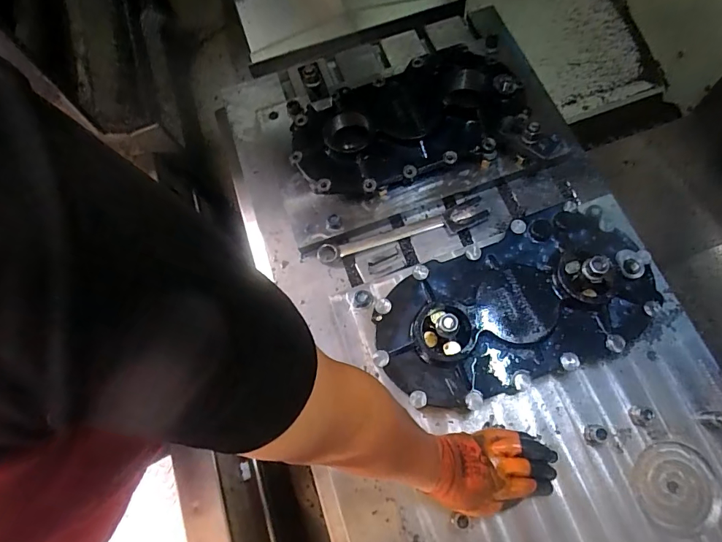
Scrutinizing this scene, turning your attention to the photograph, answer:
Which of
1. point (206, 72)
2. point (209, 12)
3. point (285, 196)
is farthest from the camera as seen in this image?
point (206, 72)

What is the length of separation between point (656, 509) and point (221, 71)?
1522mm

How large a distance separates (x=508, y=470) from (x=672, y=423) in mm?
256

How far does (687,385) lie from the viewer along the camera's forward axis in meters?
0.56

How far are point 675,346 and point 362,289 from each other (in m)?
0.48

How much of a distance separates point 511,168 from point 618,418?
1.397 ft

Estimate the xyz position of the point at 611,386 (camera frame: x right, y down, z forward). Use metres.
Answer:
(0.363, 0.167, 0.580)

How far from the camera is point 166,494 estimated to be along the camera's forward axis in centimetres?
128.2

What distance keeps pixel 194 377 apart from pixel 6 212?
111 mm

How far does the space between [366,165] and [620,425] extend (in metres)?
0.55

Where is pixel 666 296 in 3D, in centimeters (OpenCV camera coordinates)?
(46.2, 3.8, 59.5)

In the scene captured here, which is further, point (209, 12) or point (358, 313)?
point (209, 12)

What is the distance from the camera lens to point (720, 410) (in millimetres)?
547

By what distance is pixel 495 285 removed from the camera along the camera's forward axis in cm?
57.8

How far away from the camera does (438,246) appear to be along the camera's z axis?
70.6cm

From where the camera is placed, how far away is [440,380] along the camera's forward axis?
1.844 feet

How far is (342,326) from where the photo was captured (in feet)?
2.17

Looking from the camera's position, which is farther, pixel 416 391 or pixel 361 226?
pixel 361 226

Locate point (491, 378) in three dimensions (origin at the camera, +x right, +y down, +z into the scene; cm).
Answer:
(18.1, 14.7, 56.7)

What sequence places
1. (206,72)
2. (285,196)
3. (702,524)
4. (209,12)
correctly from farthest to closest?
1. (206,72)
2. (209,12)
3. (285,196)
4. (702,524)

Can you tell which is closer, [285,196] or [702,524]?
[702,524]

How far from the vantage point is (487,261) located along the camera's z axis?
606mm

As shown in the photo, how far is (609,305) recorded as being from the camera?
1.806 feet
